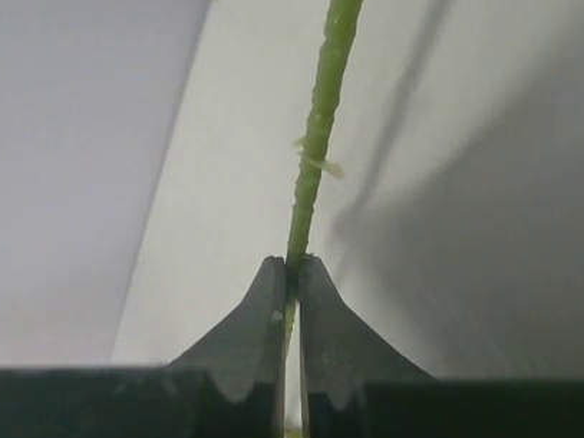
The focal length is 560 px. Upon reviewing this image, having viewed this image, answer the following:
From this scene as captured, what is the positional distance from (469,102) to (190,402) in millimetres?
94

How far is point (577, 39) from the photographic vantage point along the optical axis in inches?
3.51

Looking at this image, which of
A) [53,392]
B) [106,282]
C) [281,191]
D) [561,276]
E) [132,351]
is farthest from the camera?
[132,351]

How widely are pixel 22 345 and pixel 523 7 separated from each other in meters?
0.462

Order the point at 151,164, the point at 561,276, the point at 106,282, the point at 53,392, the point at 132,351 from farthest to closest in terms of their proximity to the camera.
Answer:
the point at 132,351
the point at 106,282
the point at 151,164
the point at 561,276
the point at 53,392

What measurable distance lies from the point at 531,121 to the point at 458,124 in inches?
0.68

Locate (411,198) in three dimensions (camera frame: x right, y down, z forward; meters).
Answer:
(0.028, -0.005, 0.133)

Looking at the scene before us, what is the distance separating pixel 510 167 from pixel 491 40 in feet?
0.079

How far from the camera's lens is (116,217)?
0.333 metres

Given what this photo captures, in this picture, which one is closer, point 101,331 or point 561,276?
point 561,276

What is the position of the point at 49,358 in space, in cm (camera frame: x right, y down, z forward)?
(-22.1, 12.7, 51.5)

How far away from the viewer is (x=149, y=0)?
0.204 metres

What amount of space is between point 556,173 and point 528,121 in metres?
0.011

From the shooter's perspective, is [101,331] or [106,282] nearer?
[106,282]

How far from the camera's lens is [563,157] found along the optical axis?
0.097 metres

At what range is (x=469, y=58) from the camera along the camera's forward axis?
0.108 meters

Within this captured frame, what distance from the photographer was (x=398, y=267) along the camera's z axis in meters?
0.143

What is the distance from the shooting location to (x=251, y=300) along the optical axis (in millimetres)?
111

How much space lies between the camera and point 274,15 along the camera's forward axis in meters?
0.168

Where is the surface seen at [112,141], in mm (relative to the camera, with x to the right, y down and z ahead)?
(-86, -37, 268)

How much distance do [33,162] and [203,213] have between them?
0.082 metres

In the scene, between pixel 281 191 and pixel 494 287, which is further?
pixel 281 191

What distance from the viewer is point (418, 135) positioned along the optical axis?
4.94 inches
